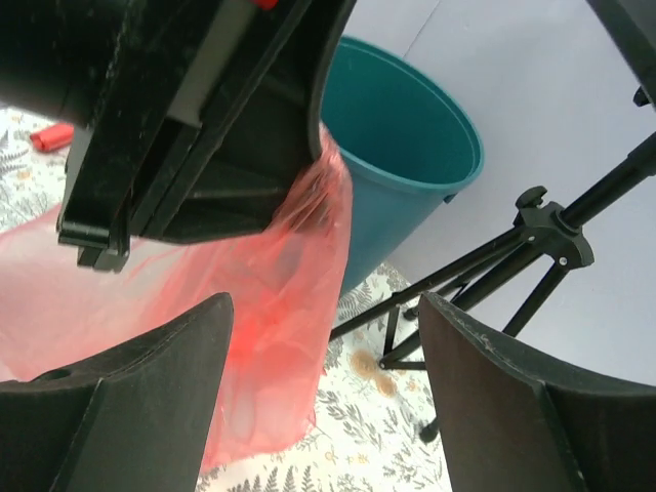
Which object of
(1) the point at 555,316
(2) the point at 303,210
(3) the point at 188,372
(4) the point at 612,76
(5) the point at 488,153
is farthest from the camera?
(1) the point at 555,316

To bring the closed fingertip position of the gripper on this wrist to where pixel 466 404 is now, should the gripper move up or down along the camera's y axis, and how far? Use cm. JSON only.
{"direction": "down", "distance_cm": 1.9}

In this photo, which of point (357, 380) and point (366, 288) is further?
point (366, 288)

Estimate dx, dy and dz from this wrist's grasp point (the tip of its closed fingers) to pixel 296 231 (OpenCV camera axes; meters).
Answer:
(-0.011, -0.026, 0.004)

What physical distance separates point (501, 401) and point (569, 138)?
478mm

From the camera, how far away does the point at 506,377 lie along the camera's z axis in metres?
0.08

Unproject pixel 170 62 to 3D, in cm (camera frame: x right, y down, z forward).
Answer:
(-2.7, -3.3, 6.9)

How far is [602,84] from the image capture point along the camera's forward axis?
0.42 m

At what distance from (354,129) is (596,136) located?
28.5 centimetres

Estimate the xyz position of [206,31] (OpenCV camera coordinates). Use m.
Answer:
(-0.021, -0.037, 0.068)

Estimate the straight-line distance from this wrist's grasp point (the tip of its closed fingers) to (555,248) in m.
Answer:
0.25

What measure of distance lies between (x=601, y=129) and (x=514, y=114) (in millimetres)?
93

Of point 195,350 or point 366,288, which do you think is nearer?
point 195,350

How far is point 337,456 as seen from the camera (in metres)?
0.46

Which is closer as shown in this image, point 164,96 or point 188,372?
point 164,96

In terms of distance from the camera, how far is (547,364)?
0.08 m

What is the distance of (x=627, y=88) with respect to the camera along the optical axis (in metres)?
0.41

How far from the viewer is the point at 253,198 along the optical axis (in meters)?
0.13

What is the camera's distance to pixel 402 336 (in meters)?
0.60

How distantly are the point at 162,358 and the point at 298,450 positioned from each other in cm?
40.8

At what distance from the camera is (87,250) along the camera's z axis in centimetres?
9.5

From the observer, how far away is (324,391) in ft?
1.64

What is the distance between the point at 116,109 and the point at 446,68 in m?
0.51

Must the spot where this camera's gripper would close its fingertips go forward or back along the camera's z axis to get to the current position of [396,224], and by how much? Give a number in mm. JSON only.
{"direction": "forward", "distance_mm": 256}

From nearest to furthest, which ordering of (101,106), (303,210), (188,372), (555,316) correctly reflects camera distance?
(101,106) < (188,372) < (303,210) < (555,316)

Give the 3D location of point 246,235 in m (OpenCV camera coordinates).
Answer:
(-0.030, -0.006, 0.147)
